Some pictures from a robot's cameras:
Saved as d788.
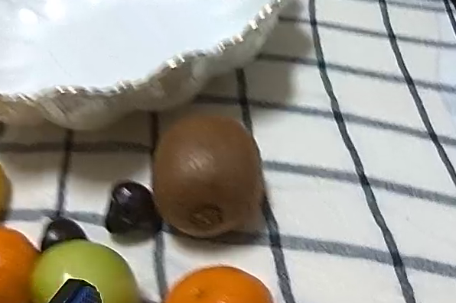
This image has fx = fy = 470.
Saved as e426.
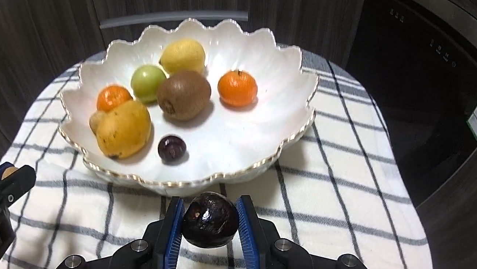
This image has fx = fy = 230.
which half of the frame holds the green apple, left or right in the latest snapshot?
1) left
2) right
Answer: 1)
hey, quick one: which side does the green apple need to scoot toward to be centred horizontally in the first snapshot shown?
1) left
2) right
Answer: 2)
